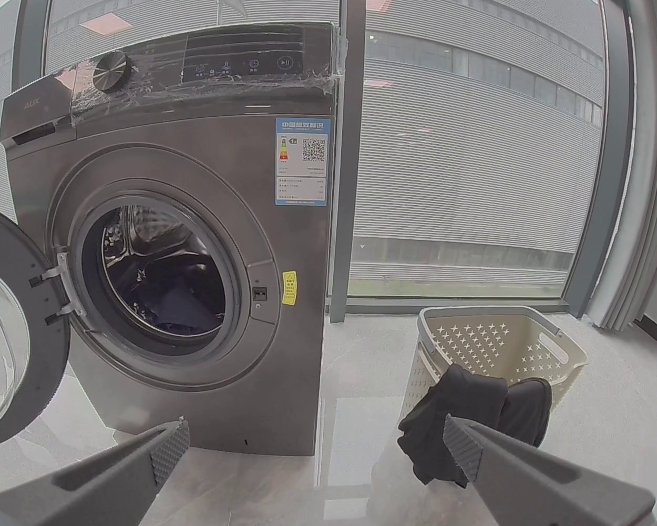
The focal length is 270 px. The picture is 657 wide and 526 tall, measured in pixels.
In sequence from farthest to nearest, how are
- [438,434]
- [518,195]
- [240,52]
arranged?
[518,195], [438,434], [240,52]

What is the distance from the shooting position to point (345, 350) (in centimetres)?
100.4

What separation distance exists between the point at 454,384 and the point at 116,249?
86.5 centimetres

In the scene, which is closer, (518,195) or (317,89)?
(317,89)

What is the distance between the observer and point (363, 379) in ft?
2.820

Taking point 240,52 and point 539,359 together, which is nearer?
point 240,52

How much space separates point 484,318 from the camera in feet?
2.140

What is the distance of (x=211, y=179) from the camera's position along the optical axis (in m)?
0.341

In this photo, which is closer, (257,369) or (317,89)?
(317,89)

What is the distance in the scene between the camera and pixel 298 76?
28.8 cm

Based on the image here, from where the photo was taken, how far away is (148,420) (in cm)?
51.0

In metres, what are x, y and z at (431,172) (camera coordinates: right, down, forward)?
(0.435, -0.387, 1.110)

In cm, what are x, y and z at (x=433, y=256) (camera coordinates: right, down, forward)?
(49.7, -3.5, 126.7)

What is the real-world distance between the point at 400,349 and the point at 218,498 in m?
0.798

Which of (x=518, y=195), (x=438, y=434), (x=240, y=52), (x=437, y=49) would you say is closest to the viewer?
(x=240, y=52)

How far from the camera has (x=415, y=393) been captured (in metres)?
0.589

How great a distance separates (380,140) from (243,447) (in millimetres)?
1129

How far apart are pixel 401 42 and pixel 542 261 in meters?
1.322

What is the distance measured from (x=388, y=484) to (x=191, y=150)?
768mm

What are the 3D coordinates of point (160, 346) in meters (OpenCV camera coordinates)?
(-0.337, 0.165, 0.476)

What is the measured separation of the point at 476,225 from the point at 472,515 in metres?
1.146

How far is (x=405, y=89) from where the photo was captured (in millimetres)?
973

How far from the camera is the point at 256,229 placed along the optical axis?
368 mm
